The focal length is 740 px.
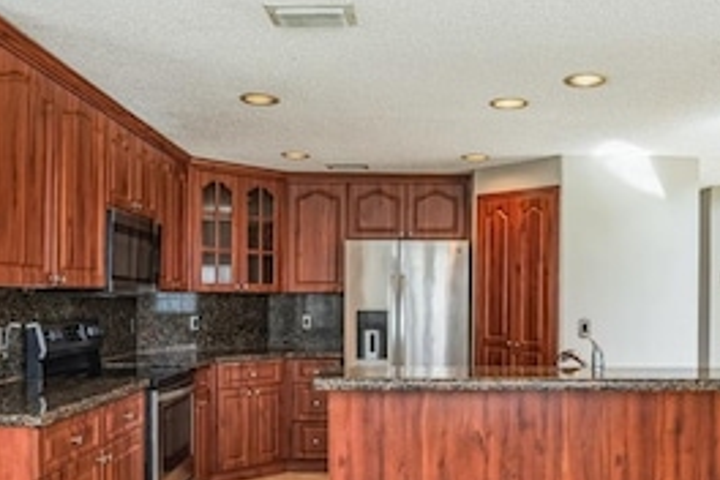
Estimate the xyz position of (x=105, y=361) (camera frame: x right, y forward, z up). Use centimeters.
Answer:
(-157, 470, -78)

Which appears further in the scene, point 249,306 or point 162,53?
point 249,306

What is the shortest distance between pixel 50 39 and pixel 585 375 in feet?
8.08

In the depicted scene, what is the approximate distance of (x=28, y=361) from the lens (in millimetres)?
3346

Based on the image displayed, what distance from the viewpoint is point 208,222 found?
18.6 feet

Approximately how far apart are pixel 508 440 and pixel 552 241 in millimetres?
2577

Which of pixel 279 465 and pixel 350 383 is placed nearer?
pixel 350 383

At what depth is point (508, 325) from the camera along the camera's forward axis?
539 centimetres

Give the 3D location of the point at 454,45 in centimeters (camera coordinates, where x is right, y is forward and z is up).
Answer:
(37, 293, 74)

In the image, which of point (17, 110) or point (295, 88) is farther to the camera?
point (295, 88)

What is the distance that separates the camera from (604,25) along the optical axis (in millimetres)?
2679

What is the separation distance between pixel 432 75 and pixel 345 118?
0.92m

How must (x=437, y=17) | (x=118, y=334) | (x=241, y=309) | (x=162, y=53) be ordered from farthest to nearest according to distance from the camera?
(x=241, y=309) > (x=118, y=334) > (x=162, y=53) > (x=437, y=17)

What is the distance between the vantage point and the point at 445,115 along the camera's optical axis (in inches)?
160

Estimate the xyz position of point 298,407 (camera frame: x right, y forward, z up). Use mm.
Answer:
(-458, 5684, -1317)

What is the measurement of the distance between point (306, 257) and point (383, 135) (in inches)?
70.3

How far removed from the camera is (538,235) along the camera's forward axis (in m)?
5.23

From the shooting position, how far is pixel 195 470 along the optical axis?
4.68 metres

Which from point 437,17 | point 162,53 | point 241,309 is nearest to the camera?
point 437,17

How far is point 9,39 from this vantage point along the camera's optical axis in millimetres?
2894

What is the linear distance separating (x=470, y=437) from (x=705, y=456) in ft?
3.01

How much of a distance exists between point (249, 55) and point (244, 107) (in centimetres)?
87

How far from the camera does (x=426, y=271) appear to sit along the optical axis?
225 inches
